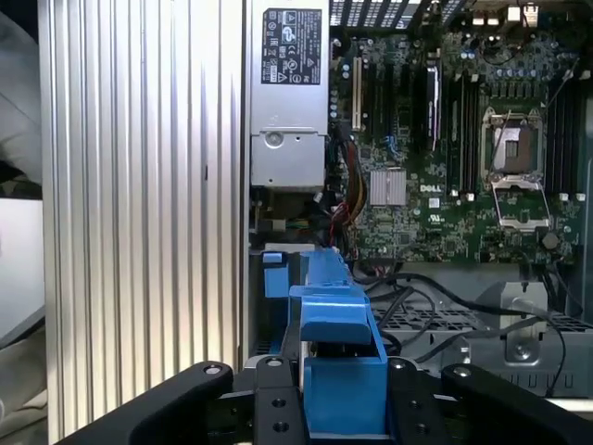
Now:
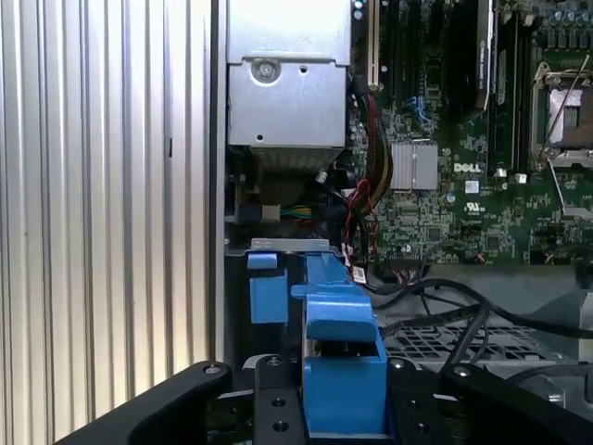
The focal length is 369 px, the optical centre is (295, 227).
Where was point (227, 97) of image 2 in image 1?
[250, 155]
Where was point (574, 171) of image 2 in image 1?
[514, 190]
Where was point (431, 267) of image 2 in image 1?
[403, 264]
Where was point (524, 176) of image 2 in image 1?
[472, 195]
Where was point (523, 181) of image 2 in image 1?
[471, 199]
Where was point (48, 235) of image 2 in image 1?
[118, 238]
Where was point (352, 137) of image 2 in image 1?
[341, 166]
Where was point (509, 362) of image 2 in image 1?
[447, 331]
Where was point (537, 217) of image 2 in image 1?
[486, 226]
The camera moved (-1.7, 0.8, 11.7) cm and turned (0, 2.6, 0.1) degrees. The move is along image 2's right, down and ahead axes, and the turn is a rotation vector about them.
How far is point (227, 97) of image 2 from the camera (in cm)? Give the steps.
In image 1: (250, 155)
Lens distortion: small
Without the rotation = (250, 155) rotated by (0, -2.6, -0.1) degrees = (233, 155)
Parallax in y = 155 - 97 = 58 px
Pixels from centre = 155 - 227 = -72 px
Depth = (focal length · move down - pixels from centre · move ahead) / parallax = (369 · 0.8 - (-72) · 11.7) / 58 = (295.2 - (-842.4)) / 58 = 1137.6 / 58 = 19.6 cm
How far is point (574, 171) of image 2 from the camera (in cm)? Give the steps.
In image 1: (514, 190)
Lens distortion: small
Without the rotation = (514, 190) rotated by (0, -2.6, -0.1) degrees = (492, 191)
Parallax in x = 492 - 574 = -82 px
Pixels from centre = 492 - 295 = 197 px
Depth = (focal length · move right - pixels from centre · move ahead) / parallax = (369 · (-1.7) - 197 · 11.7) / (-82) = (-627.3 - 2304.9) / (-82) = -2932.2 / (-82) = 35.8 cm
